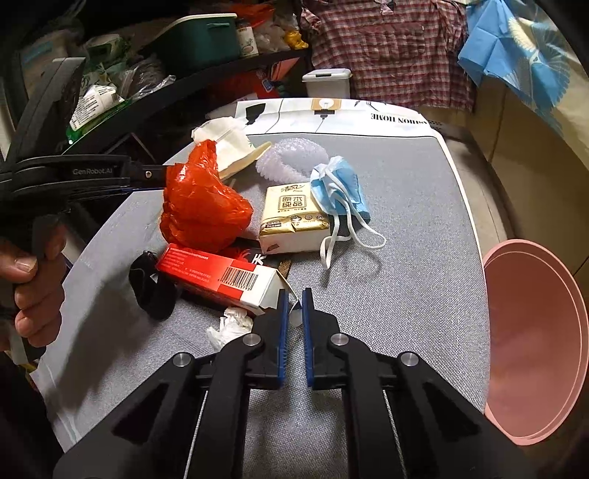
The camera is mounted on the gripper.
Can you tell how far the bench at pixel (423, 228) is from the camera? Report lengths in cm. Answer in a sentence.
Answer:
The depth of the bench at pixel (423, 228) is 17.3 cm.
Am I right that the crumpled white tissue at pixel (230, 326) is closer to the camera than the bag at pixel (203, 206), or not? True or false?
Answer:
True
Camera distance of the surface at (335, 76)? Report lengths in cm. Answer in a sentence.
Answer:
In camera coordinates, the surface at (335, 76) has a depth of 71.4 cm.
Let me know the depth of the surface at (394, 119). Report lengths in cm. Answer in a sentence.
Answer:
The distance from the camera to the surface at (394, 119) comes out to 33.5 cm.
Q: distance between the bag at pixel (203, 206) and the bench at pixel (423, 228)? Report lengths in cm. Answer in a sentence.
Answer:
A string stretched from the bag at pixel (203, 206) to the bench at pixel (423, 228) would measure 18.0 cm.
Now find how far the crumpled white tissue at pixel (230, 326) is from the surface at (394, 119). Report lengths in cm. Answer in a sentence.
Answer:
The actual distance between the surface at (394, 119) and the crumpled white tissue at pixel (230, 326) is close to 40.5 cm.
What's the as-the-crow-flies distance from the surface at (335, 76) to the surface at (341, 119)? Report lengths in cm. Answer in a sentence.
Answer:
From the surface at (335, 76) to the surface at (341, 119) it is 56.5 cm.
